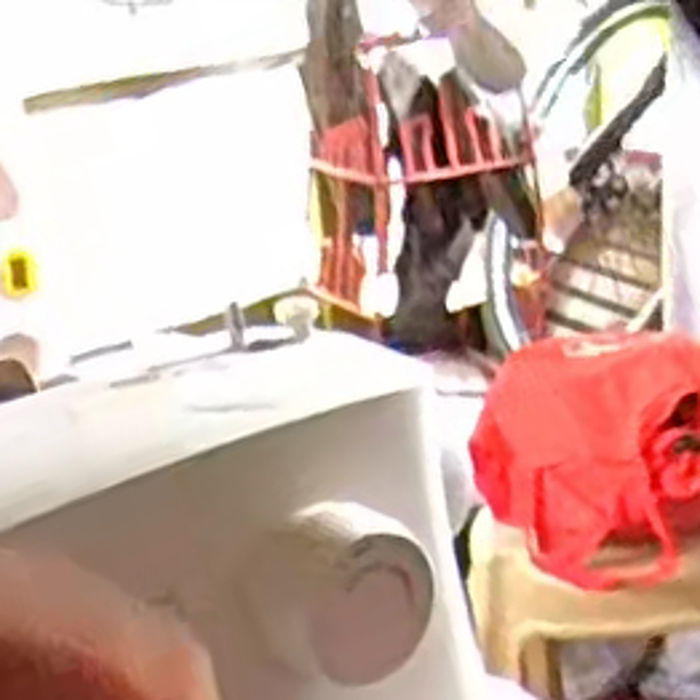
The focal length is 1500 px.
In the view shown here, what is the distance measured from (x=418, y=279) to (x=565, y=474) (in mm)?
919

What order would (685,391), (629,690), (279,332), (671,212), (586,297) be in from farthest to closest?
(586,297), (629,690), (671,212), (685,391), (279,332)

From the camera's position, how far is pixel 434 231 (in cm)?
226.4

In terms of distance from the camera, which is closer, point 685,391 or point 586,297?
point 685,391

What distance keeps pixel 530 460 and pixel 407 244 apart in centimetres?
87.4

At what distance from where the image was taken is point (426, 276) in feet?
7.59

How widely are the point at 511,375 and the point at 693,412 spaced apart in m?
0.24

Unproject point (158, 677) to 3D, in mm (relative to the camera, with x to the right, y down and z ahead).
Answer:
(-18, 32, 152)

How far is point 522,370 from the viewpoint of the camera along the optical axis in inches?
60.71

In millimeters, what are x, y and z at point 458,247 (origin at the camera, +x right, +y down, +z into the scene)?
(164, -156, 2277)

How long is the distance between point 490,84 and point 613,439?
2.684 feet

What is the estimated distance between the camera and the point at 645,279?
2114mm

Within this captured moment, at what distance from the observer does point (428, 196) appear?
2.23 meters

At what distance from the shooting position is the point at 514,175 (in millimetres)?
2158

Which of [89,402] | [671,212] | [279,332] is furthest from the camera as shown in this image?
[671,212]

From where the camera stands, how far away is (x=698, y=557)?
4.509 feet

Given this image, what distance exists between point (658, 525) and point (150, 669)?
125.4cm

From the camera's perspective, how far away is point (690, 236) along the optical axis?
1.75 metres

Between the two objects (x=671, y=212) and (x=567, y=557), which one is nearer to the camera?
(x=567, y=557)

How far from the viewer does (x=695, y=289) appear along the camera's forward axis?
1.77 meters

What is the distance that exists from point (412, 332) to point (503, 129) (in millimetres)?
403

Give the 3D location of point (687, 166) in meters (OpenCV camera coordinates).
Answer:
(0.393, -0.212, 1.713)

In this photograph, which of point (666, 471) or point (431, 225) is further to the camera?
point (431, 225)
